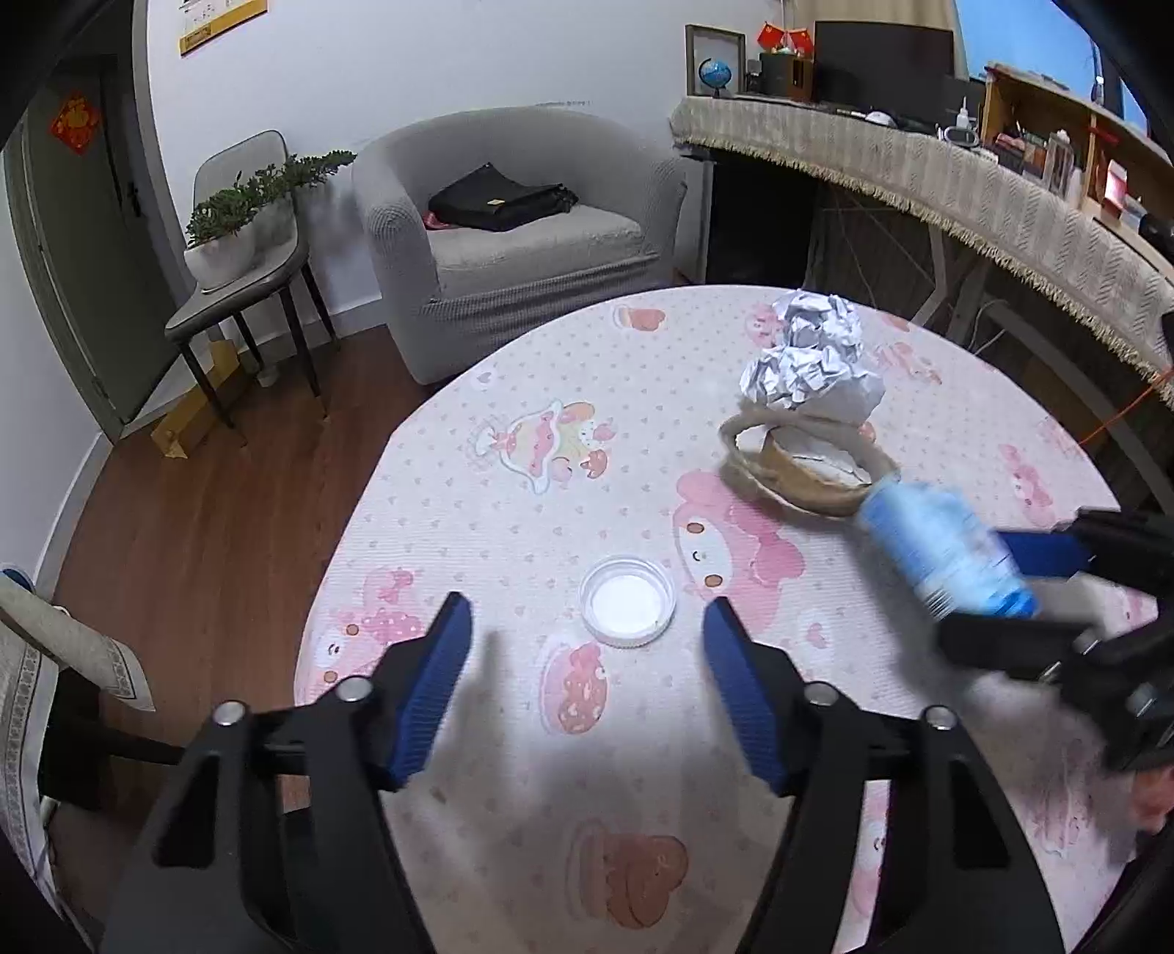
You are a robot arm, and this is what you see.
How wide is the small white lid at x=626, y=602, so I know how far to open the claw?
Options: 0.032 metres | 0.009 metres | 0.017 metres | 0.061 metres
0.032 metres
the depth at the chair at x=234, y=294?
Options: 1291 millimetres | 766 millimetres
766 millimetres
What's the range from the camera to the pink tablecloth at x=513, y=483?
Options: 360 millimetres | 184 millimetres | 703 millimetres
184 millimetres
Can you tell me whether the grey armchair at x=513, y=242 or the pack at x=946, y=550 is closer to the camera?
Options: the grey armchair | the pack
the pack
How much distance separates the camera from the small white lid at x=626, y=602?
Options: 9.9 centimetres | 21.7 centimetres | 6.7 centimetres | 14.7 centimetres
14.7 centimetres
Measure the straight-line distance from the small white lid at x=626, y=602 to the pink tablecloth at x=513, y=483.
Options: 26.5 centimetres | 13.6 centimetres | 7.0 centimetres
7.0 centimetres
